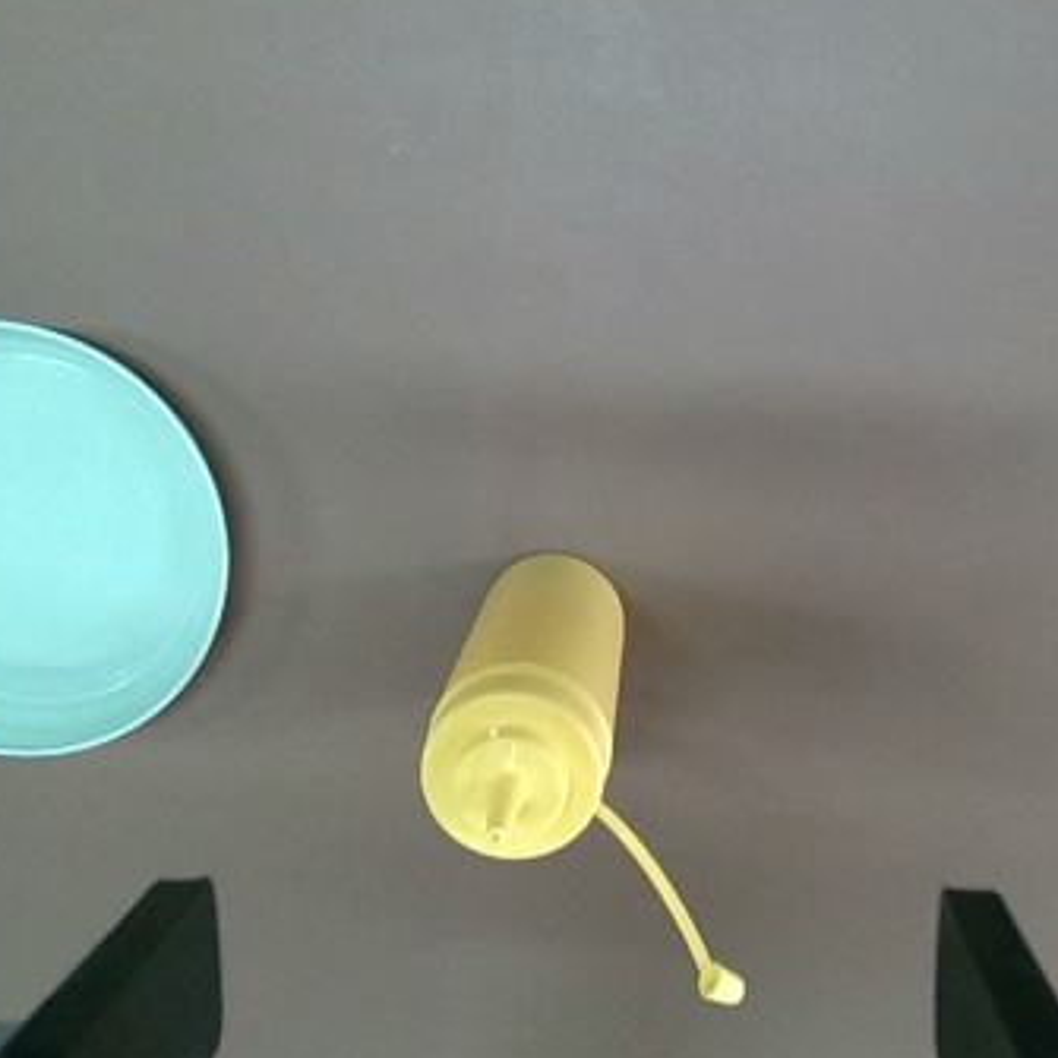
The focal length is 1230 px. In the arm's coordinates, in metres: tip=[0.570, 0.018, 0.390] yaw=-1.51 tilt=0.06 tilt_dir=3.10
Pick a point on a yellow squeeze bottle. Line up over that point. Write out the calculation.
Yellow squeeze bottle: at (519, 746)
Where the gripper would land: (644, 447)
Gap right in the picture ≈ -0.038 m
Gap up in the picture ≈ -0.071 m
Picture right, in the arm's axes = (cos(yaw), sin(yaw)) = (cos(-1.51), sin(-1.51)) = (0.061, -0.998)
Picture up, in the arm's axes = (-sin(yaw), cos(yaw)) = (0.998, 0.061)
Move = gap right × picture right + gap up × picture up = -0.038 × (0.061, -0.998) + (-0.071) × (0.998, 0.061) = (-0.073, 0.034) m
Goal = tip + move = (0.570, 0.018) + (-0.073, 0.034) = (0.497, 0.052) m
Distance to move = √((-0.073)² + 0.034²) = 0.081 m
Already lined up (within 0.02 m)? 0.081 ≥ 0.02, so no
